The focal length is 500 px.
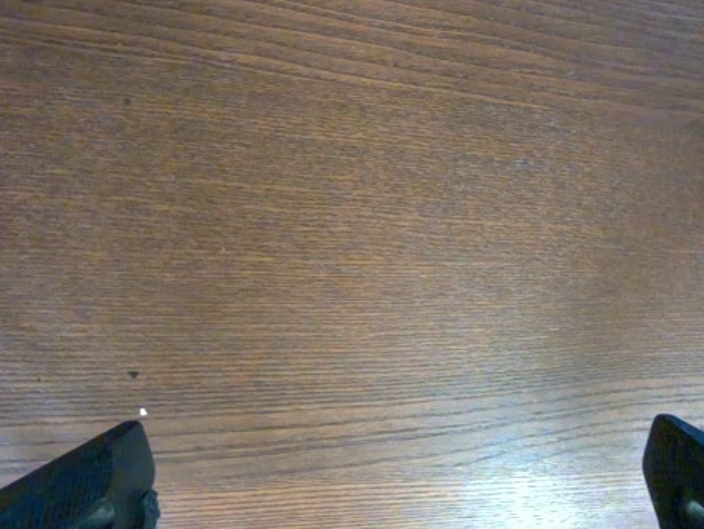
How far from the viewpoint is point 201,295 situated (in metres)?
0.21

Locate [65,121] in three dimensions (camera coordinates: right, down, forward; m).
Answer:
(-0.107, -0.054, 0.200)

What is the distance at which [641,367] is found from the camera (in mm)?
243

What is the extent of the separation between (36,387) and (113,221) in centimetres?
7.3

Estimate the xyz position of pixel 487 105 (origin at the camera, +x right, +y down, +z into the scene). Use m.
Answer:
(0.061, -0.071, 0.218)

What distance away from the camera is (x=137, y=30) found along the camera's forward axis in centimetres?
19.9

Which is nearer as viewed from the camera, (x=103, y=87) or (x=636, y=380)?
(x=103, y=87)

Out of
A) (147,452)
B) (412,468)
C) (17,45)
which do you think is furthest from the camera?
(412,468)

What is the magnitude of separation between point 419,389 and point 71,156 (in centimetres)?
17.2

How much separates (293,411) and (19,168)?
143mm

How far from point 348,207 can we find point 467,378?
97 mm

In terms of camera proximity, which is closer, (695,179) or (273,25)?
(273,25)

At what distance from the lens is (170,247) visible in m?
0.21

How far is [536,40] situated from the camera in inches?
8.56

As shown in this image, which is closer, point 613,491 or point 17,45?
point 17,45

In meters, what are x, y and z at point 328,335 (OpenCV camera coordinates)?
(-0.009, 0.031, 0.221)

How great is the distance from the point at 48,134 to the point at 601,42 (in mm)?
236

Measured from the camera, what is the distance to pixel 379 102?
213mm

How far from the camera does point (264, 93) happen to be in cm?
20.7

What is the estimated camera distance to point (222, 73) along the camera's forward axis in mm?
204

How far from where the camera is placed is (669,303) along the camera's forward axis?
0.789ft

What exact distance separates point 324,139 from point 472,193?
0.07 m

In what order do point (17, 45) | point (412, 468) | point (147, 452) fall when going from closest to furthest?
point (147, 452)
point (17, 45)
point (412, 468)
